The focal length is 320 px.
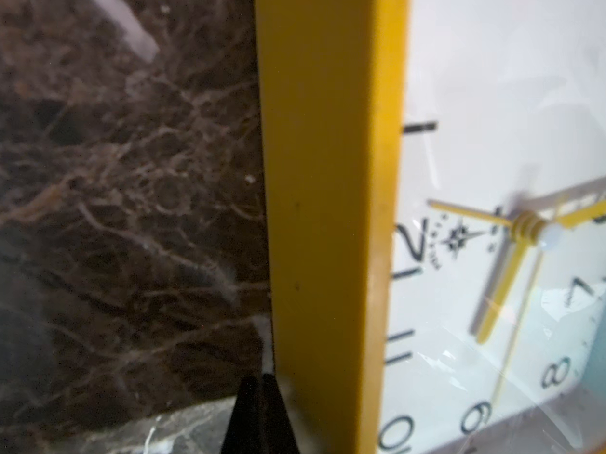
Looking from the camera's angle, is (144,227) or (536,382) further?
(536,382)

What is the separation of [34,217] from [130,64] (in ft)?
0.121

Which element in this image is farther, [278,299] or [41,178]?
[278,299]

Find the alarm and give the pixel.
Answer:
(329, 179)

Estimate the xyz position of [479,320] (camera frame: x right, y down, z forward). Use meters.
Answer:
(0.043, 0.022, 0.090)

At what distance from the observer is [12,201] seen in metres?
0.059

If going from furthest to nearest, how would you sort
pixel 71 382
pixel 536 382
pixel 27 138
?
pixel 536 382, pixel 71 382, pixel 27 138

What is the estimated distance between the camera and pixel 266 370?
0.337 feet

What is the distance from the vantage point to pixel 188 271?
0.081 m

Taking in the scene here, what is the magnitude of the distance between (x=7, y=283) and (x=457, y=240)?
0.099 m

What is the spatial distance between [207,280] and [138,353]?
2.6 cm

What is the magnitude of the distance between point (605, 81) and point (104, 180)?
11.0 cm

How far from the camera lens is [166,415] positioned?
0.305ft

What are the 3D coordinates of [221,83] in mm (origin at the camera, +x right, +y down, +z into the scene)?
(-18, -30, 69)

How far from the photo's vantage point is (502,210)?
7.8cm

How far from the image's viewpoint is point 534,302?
0.096 metres

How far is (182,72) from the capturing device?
0.214ft

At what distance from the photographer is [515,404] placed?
109 mm
